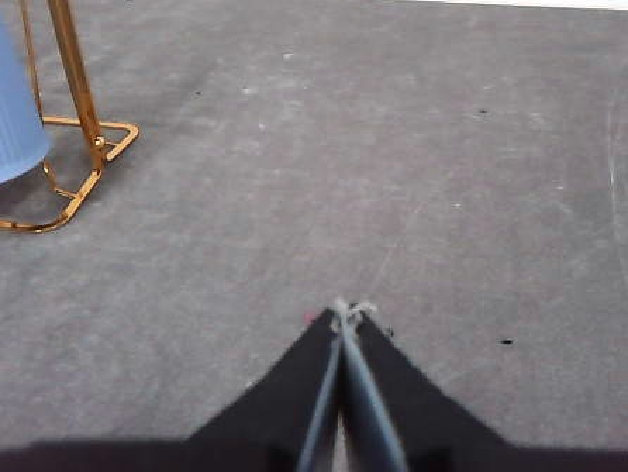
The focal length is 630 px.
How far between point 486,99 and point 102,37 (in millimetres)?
363

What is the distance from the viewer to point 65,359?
0.929 ft

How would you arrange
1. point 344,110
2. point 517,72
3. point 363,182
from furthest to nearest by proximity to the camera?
1. point 517,72
2. point 344,110
3. point 363,182

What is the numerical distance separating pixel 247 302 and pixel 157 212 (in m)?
0.10

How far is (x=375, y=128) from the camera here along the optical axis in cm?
45.6

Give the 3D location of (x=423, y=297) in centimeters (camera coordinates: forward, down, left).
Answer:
(31.0, 3.0, -5.3)

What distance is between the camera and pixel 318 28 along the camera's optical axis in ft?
2.05

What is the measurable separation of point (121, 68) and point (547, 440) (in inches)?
17.70

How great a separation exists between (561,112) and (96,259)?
0.35 metres

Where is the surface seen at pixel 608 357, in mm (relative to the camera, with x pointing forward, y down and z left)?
(279, 54, -130)

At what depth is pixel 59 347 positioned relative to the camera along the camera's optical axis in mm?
289

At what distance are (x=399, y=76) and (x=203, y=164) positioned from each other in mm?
204

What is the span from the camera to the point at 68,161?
419 millimetres

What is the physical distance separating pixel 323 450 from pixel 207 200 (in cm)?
28.9

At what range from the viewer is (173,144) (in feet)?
1.43

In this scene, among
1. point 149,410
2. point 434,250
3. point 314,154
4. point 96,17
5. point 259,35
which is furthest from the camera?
point 96,17

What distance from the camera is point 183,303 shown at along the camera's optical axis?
1.017ft

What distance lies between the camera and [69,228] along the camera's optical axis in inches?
14.17

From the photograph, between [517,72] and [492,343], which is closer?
[492,343]

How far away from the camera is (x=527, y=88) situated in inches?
20.06

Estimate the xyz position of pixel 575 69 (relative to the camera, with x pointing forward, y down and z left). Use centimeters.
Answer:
(54.0, -14.6, -22.9)

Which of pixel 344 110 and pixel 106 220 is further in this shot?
pixel 344 110

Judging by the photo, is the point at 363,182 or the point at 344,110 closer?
the point at 363,182
